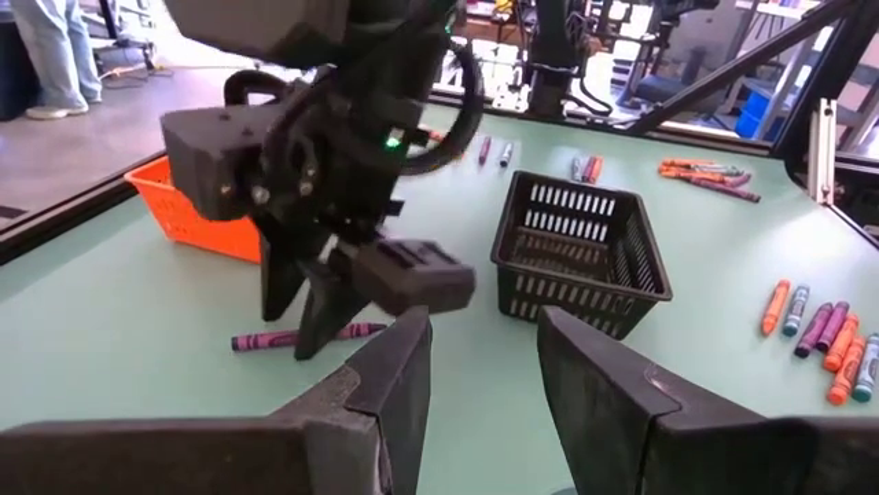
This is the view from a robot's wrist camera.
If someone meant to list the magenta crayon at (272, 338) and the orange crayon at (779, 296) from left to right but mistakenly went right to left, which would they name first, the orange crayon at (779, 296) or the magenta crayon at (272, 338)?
the orange crayon
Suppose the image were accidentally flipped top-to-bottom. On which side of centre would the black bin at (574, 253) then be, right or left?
right
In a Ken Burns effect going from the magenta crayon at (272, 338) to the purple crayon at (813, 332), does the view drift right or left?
right
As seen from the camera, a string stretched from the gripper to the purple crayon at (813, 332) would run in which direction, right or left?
right
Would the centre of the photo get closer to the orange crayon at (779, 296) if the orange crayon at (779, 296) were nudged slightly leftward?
yes
